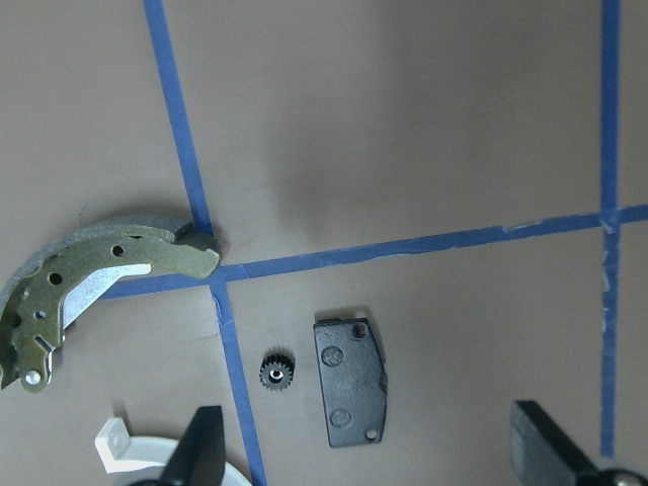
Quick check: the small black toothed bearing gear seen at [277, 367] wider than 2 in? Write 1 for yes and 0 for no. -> 0
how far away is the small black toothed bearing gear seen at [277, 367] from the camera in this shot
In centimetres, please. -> 29.2 cm
